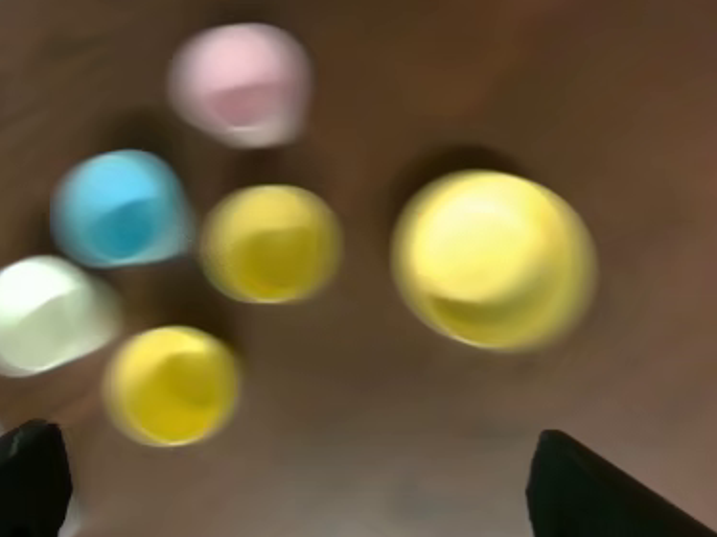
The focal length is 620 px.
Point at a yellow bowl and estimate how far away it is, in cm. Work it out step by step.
Position in the image: (493, 248)
Opposite edges: (393, 260), (593, 260)
Size in the image = 593 - 393 = 200 px
True size ≈ 14.6 cm
Distance = focal length × true size / size in the image = 620 × 14.6 / 200 = 45.3 cm
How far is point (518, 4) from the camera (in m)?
0.489
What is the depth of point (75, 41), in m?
0.536
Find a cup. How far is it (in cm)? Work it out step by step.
Position in the image: (46, 309)
Opposite edges: (18, 261), (62, 363)
Size in the image = √((62 - 18)² + (363 - 261)²) = 111 px
True size ≈ 7.8 cm
Distance = focal length × true size / size in the image = 620 × 7.8 / 111 = 43.6 cm
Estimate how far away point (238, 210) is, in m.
0.420
